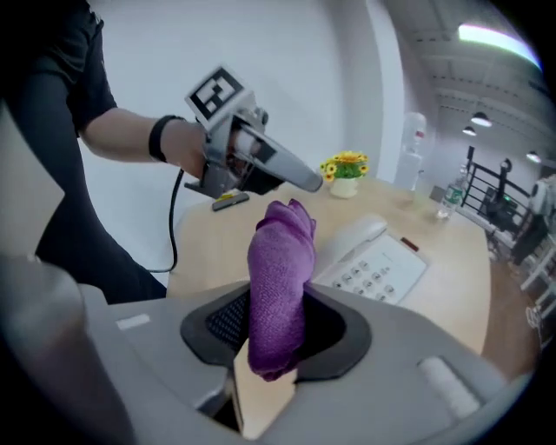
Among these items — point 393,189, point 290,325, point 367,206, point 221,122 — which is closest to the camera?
point 290,325

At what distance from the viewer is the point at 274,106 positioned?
0.598 m

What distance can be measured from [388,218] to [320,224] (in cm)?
23.5

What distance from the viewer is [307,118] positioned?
712 mm

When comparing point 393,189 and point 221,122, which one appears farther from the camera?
point 393,189

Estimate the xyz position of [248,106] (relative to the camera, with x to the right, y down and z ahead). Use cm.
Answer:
(-3.6, -12.9, 12.2)

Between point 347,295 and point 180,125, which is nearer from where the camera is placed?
point 347,295

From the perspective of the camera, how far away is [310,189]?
0.144 m

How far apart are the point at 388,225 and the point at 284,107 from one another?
78.2cm

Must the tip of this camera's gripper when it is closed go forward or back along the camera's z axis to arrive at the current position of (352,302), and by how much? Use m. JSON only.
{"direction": "back", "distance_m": 0.042}

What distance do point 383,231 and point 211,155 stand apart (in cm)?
30.8

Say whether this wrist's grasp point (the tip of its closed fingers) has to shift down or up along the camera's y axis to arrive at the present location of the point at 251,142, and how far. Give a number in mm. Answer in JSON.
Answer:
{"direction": "up", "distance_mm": 133}

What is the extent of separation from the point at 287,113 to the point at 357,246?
0.796m

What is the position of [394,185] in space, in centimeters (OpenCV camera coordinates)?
(60.1, -17.4, 54.7)

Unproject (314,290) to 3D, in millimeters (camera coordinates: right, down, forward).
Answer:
(24, 51, 84)

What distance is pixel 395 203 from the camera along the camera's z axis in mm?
416

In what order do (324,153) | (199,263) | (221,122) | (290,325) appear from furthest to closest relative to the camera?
(324,153)
(199,263)
(221,122)
(290,325)

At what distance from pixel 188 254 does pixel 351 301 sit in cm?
42.1

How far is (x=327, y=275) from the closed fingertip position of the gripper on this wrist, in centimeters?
13.7

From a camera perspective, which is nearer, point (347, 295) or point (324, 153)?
point (347, 295)

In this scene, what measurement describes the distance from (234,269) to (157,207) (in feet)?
1.994

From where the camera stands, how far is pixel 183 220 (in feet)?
1.718

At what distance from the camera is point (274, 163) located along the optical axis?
0.131 meters

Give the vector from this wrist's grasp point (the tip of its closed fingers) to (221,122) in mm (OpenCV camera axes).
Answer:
(-52, -150, 2)

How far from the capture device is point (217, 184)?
15.7 cm

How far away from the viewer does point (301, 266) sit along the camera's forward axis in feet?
0.318

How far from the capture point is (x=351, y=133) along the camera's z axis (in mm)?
914
